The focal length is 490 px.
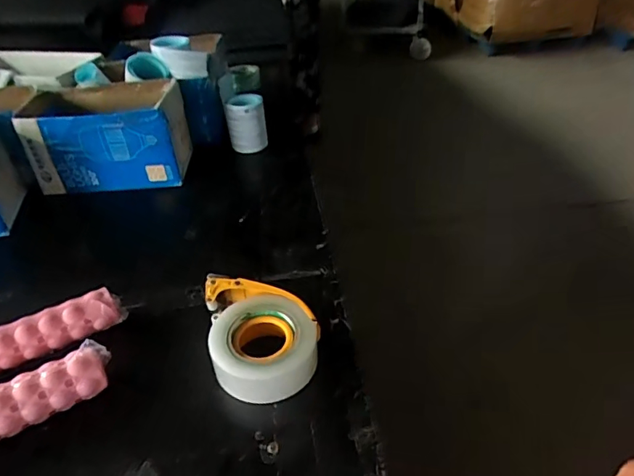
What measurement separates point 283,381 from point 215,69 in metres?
0.938

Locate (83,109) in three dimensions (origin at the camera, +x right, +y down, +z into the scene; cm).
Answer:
(-51.2, -28.1, 107.6)

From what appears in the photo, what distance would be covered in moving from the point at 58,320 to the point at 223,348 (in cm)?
22.5

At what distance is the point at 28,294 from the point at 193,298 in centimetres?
46.4

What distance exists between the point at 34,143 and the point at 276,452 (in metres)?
0.755

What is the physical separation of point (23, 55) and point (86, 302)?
3.104 feet

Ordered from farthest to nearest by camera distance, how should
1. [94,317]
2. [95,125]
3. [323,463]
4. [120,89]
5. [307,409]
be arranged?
1. [120,89]
2. [95,125]
3. [94,317]
4. [307,409]
5. [323,463]

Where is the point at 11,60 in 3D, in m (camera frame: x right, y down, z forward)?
(-0.798, -0.462, 1.282)

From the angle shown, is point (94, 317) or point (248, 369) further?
point (94, 317)

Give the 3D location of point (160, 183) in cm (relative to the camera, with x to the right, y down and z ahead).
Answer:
(-31.5, -11.0, 98.8)

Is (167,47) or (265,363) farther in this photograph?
(167,47)

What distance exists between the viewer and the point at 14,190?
950mm

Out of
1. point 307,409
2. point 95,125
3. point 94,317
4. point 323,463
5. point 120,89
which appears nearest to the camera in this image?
point 323,463

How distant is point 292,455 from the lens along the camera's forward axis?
20.02 inches

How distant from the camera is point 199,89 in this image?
1.063 metres

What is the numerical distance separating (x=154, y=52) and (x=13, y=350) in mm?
759

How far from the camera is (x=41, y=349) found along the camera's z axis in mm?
610

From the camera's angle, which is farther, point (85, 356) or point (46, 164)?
point (46, 164)

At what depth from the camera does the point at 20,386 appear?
53.2 cm

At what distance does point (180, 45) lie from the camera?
3.662ft

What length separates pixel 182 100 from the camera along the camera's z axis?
3.483 feet

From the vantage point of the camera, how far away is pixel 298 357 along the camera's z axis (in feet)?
1.837

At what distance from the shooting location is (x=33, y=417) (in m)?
0.527
